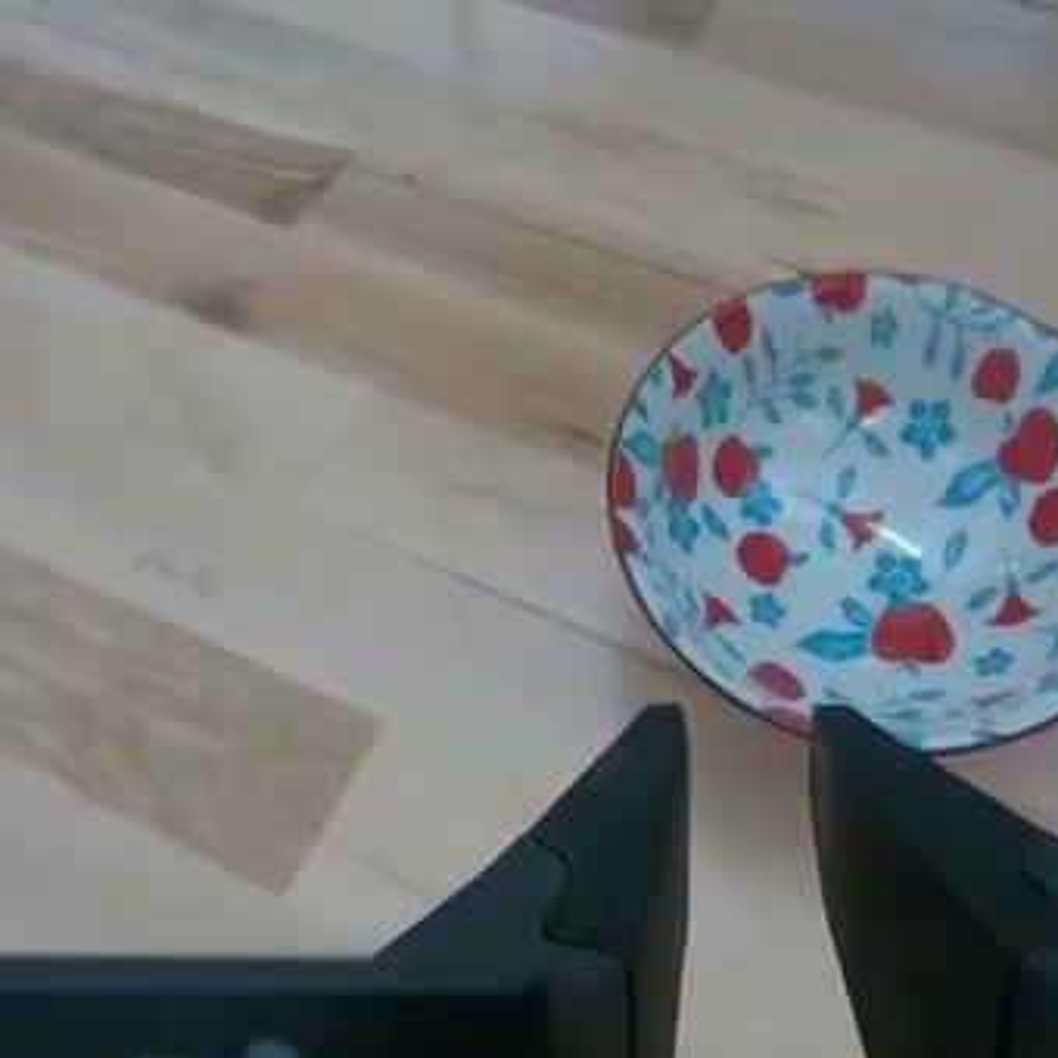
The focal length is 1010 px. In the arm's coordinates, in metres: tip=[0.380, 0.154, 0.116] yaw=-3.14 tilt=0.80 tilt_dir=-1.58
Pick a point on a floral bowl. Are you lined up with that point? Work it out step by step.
Floral bowl: at (891, 518)
Where the gripper would land, going straight down: (689, 897)
Offset right in the picture: about 0.053 m
Offset up in the picture: about 0.094 m
Picture right, in the arm's axes = (cos(yaw), sin(yaw)) = (cos(-3.14), sin(-3.14)) = (-1.000, -0.002)
Picture up, in the arm's axes = (-sin(yaw), cos(yaw)) = (0.002, -1.000)
Move = offset right * picture right + offset up * picture up = 0.053 * (-1.000, -0.002) + 0.094 * (0.002, -1.000) = (-0.053, -0.094) m
Target = tip + move = (0.380, 0.154) + (-0.053, -0.094) = (0.327, 0.060) m
Distance to move = sqrt((-0.053)^2 + (-0.094)^2) = 0.108 m
Lined up (within 0.02 m)? 0.108 >= 0.02, so no
